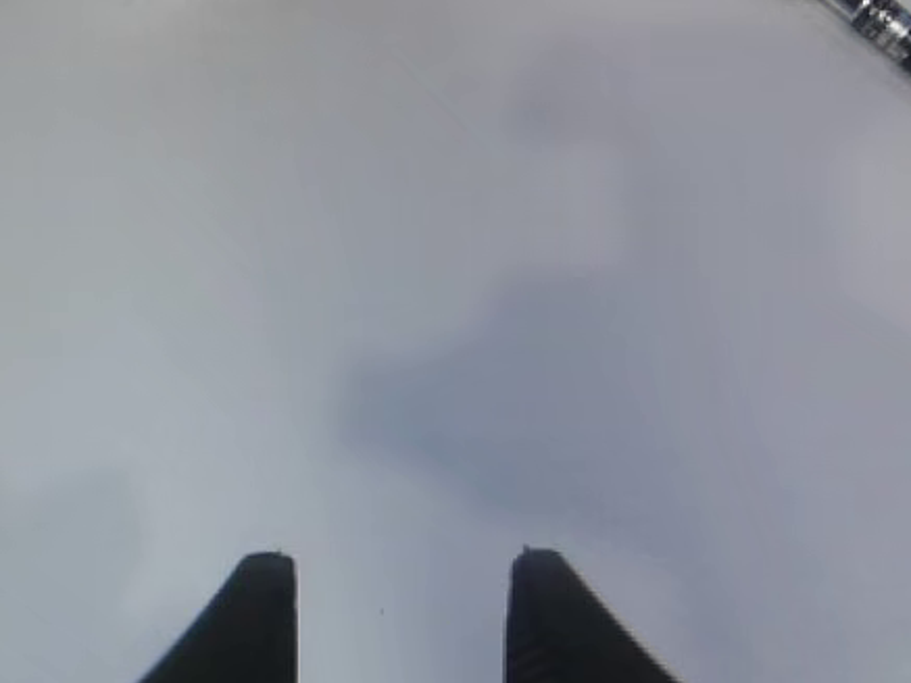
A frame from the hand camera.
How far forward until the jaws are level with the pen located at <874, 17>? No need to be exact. 21 cm
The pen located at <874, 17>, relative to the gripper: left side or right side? right
